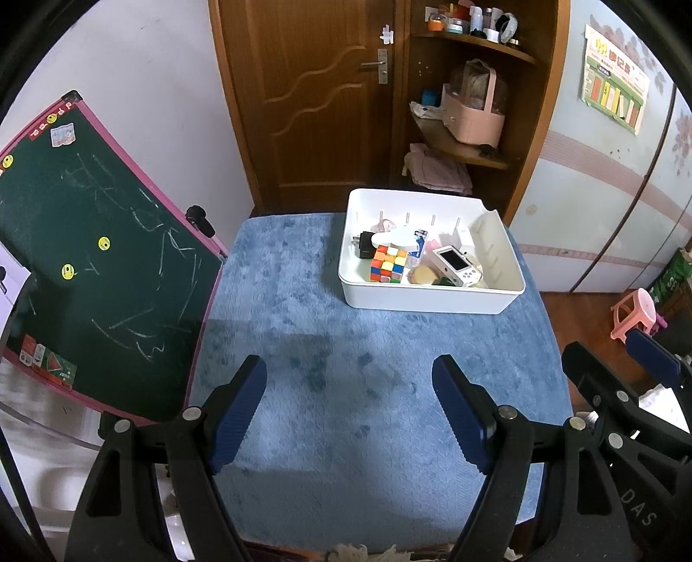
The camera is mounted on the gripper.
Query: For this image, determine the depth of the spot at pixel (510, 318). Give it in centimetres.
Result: Approximately 41.5 centimetres.
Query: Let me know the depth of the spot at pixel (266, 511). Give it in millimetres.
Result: Approximately 257 millimetres.
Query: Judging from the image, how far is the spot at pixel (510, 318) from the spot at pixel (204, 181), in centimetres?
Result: Approximately 118.9 centimetres.
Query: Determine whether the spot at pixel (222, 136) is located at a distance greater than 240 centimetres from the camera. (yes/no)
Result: No.
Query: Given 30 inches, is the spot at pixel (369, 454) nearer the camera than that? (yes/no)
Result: Yes.
